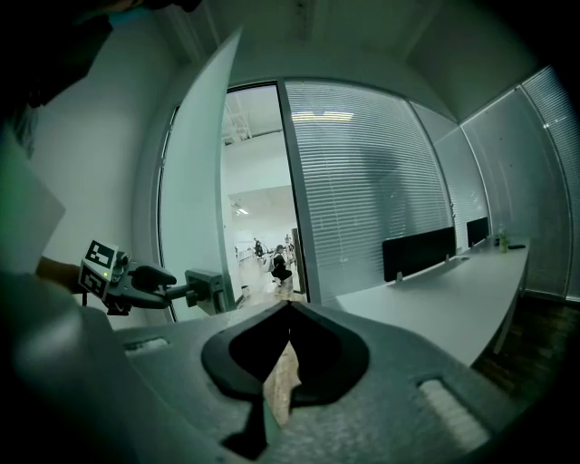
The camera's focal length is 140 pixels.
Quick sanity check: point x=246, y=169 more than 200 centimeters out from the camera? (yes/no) Yes
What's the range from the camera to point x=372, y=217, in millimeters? 704 millimeters
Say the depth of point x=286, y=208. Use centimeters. 301.0 centimeters
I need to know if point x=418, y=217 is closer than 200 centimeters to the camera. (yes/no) Yes
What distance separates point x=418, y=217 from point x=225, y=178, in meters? 2.948 meters
